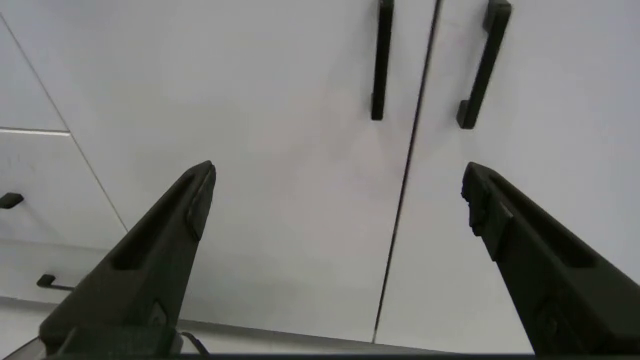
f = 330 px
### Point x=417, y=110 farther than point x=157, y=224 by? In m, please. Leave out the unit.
0.211

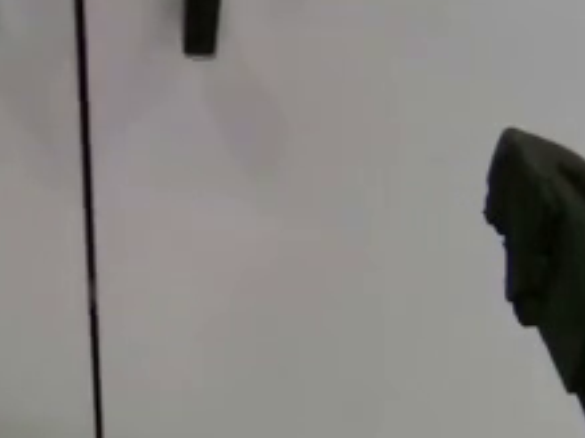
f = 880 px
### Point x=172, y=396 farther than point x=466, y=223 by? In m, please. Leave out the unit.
0.073

